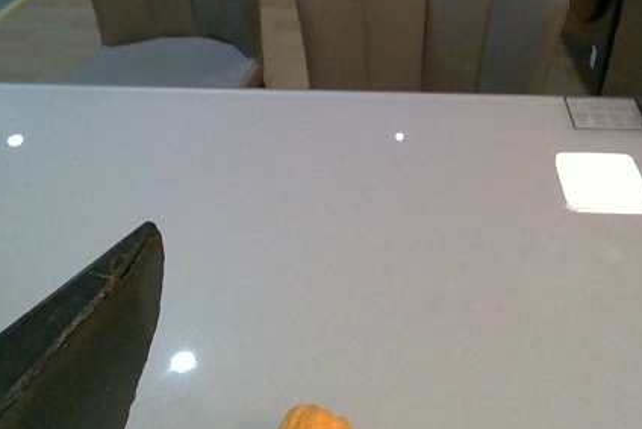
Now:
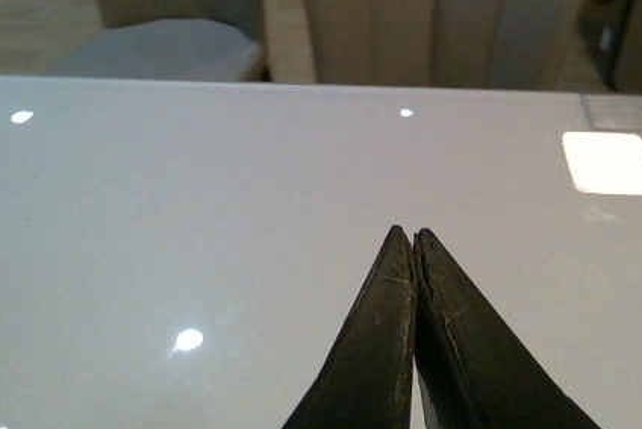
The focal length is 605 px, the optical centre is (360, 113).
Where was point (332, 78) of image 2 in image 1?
[326, 86]
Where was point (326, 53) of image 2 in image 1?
[320, 67]
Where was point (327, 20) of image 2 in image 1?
[322, 33]
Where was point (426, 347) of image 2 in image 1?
on the gripper
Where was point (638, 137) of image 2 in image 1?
[618, 138]
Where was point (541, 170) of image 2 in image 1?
[526, 168]
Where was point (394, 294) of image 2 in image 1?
on the gripper
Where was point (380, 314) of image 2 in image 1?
on the gripper
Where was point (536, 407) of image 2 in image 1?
on the gripper
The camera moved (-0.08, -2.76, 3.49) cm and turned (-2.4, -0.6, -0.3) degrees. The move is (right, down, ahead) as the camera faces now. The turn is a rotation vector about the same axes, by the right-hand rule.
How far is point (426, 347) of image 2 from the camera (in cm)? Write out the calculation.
Same point in image 1: it moves with the camera, so can't triangulate
Depth by eye ~ 8.2 cm
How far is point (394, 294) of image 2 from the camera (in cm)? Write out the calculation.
Same point in image 1: it moves with the camera, so can't triangulate
Depth by eye ~ 8.2 cm
